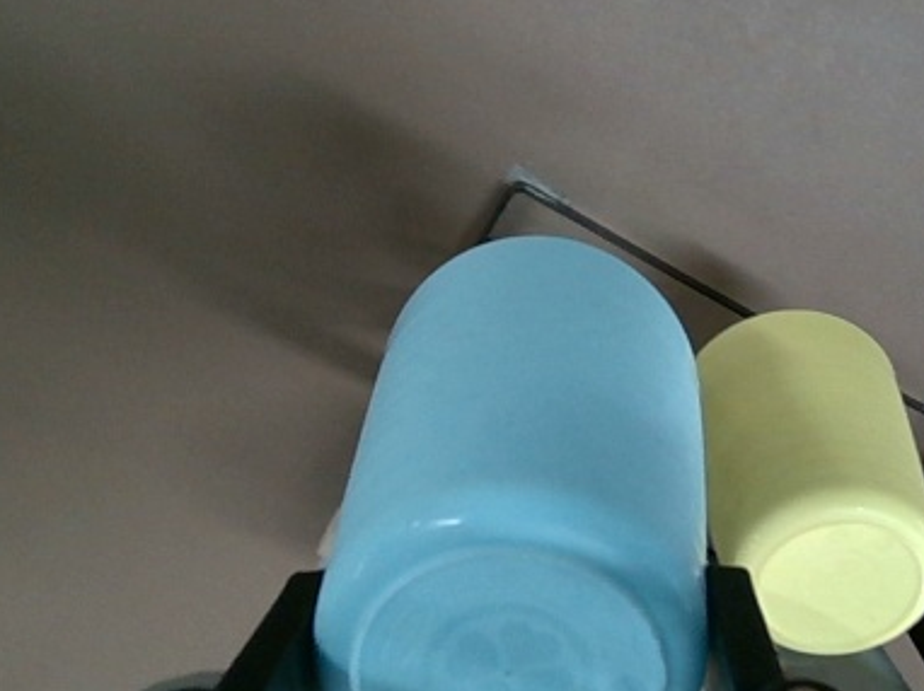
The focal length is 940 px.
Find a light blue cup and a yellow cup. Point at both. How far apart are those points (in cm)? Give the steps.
Light blue cup: at (526, 561), depth ≈ 12.5 cm
Yellow cup: at (828, 479), depth ≈ 25.4 cm
Difference across the image ≈ 7.7 cm
Depth difference = 25.4 - 12.5 = 12.9 cm
Distance = √(difference across the image² + depth difference²) = √(7.7² + 12.9²) = 15.0 cm
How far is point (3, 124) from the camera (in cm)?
35.3
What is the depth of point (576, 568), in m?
0.13
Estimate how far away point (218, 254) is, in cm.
37.3
